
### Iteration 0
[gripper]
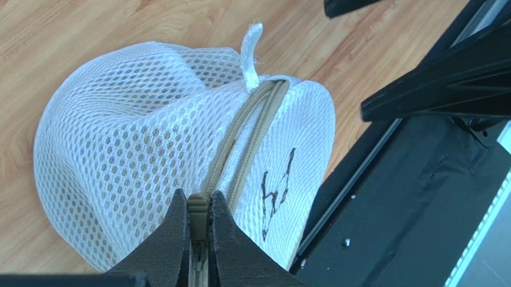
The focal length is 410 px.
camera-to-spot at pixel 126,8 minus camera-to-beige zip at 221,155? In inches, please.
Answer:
The spot at pixel 126,8 is 5.5in farther back.
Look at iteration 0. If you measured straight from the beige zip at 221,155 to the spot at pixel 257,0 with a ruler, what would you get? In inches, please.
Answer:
Best guess: 9.0in.

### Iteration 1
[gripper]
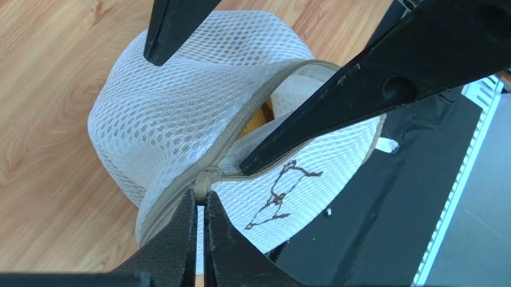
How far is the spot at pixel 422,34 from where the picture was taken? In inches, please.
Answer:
3.7in from the camera.
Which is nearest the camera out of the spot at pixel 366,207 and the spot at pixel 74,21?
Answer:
The spot at pixel 74,21 is closer to the camera.
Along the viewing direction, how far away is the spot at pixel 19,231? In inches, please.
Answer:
About 10.2in from the camera.

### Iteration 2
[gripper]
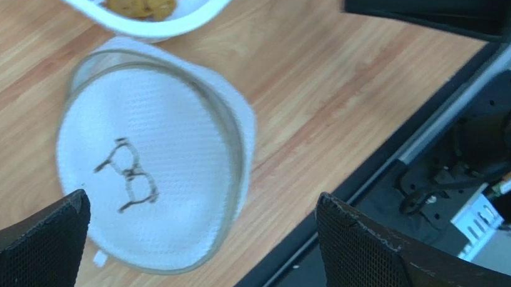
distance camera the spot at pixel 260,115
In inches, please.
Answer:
That's 16.0in.
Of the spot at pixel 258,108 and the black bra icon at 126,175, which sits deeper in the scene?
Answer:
It's the spot at pixel 258,108.
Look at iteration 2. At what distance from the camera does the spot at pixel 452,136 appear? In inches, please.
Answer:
The camera is 17.9in from the spot at pixel 452,136.
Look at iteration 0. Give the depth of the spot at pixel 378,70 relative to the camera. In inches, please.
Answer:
It's roughly 15.2in from the lens.
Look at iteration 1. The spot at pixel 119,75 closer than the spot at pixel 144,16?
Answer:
yes
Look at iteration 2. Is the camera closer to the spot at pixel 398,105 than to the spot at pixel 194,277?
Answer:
no
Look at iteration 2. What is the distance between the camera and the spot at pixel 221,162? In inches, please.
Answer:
Roughly 10.7in from the viewpoint.
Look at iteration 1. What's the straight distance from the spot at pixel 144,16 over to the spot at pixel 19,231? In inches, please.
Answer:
Approximately 7.6in.
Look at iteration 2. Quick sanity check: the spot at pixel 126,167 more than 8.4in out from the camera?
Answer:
yes
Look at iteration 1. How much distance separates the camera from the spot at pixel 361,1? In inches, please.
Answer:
It's about 16.7in away.
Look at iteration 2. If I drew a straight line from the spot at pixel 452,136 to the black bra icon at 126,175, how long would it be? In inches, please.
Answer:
13.5in
